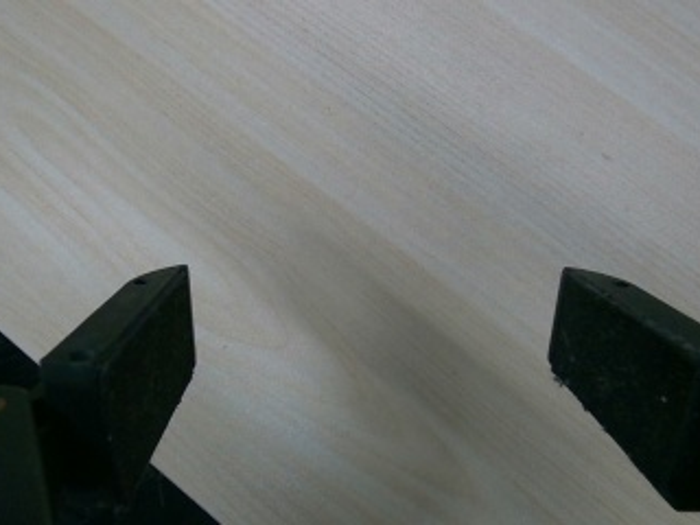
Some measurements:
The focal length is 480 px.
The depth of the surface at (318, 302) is 16 centimetres.
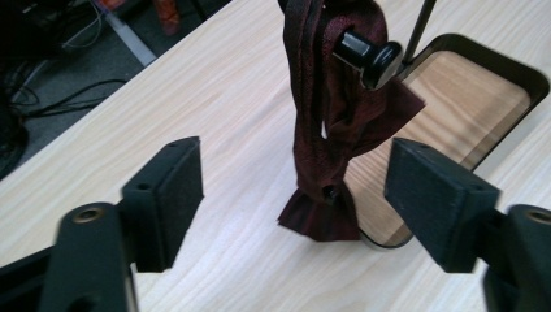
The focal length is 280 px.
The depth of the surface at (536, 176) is 23 centimetres.
